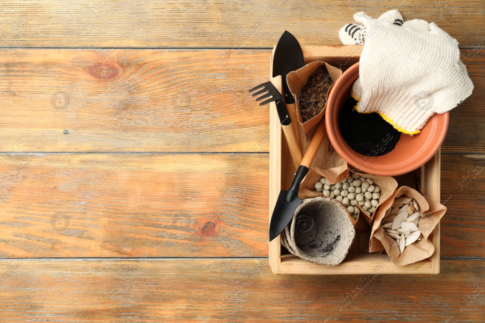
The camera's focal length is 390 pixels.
[request] Give me the longest visible dimension of the black gardening trowel seen at (292, 193).
a. 22 cm
b. 6 cm
c. 3 cm
d. 11 cm
[reply] a
[request] Test: the terracotta pot width greater than 7.5 cm?
a. No
b. Yes
[reply] b
[request] Determine the physical width of the brown paper bag seen at (341, 174).
a. 10 cm
b. 26 cm
c. 16 cm
[reply] a
